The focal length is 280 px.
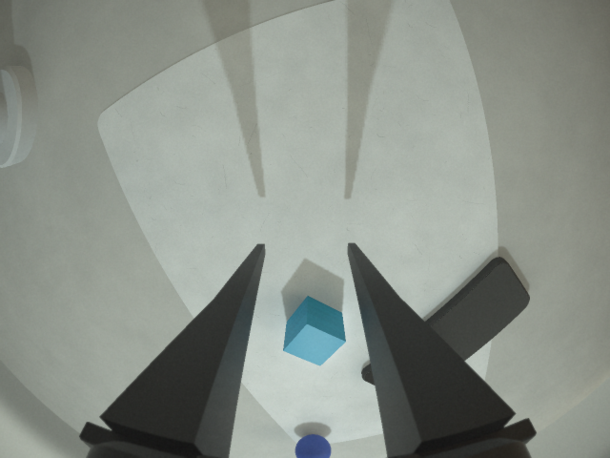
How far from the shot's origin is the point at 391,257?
0.586 feet

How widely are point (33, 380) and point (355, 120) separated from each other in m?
0.716

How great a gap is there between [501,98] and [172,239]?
23.9 cm

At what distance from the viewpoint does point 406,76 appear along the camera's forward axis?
13.5 cm

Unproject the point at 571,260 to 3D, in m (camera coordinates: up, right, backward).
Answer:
(-0.030, 0.252, -0.179)

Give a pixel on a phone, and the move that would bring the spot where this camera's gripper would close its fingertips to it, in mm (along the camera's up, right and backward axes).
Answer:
(477,310), offset (-54, 136, -35)

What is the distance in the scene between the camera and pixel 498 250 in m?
0.176

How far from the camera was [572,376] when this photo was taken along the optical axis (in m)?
0.264

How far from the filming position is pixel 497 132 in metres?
0.144

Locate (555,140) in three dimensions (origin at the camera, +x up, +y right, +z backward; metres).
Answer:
(0.065, 0.184, -0.141)

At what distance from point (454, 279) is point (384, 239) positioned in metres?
0.068

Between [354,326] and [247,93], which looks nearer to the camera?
[247,93]

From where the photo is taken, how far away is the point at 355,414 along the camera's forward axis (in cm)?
25.6

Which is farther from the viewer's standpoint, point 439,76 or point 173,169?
point 173,169

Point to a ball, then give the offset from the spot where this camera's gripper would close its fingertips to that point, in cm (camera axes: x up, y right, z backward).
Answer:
[313, 447], offset (-23.3, 0.8, -9.6)

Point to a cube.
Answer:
(314, 331)

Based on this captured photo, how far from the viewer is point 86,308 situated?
213mm

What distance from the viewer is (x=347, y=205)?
0.166 metres

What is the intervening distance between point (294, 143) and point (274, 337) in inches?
5.73

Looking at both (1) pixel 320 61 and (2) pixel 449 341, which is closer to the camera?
(1) pixel 320 61
